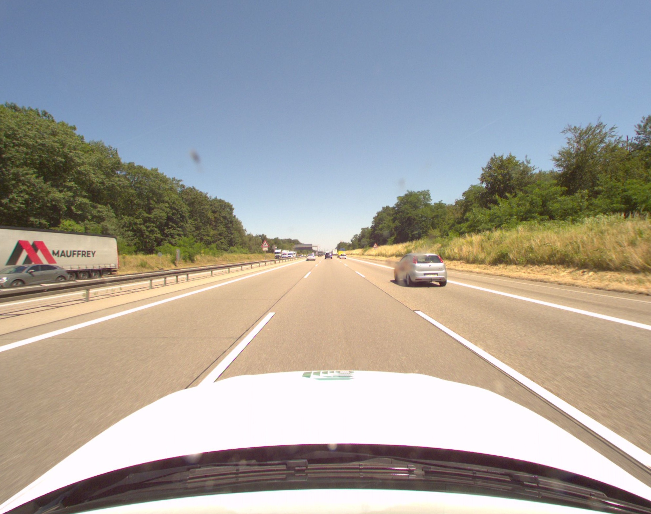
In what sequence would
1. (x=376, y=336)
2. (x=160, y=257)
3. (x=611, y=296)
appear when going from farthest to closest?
(x=160, y=257)
(x=611, y=296)
(x=376, y=336)

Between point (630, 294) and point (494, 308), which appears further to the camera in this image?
point (630, 294)

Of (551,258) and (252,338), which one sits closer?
(252,338)

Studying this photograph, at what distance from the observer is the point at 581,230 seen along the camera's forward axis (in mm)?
17596

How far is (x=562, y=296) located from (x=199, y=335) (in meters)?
10.9

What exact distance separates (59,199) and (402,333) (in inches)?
2320

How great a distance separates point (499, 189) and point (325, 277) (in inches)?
1927

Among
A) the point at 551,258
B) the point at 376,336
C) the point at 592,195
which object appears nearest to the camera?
the point at 376,336

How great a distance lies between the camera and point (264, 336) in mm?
5953

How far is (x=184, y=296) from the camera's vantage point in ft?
38.2

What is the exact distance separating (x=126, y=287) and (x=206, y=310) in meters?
10.1

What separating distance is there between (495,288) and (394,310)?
21.3 ft

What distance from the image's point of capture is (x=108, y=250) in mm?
29228

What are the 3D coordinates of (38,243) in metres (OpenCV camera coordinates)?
(-20.00, -0.96, 22.07)

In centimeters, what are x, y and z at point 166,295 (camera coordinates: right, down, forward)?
(-608, 144, 1220)

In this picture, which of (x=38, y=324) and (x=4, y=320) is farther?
(x=4, y=320)

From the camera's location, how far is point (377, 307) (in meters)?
8.74

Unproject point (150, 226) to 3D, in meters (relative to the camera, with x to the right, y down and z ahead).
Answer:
(-40.48, -6.92, 73.31)

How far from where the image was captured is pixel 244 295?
11.6 metres

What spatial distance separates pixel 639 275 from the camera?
11987mm

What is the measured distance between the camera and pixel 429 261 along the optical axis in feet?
42.3

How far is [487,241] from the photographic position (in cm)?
2713

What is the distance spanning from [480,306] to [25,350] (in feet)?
31.9
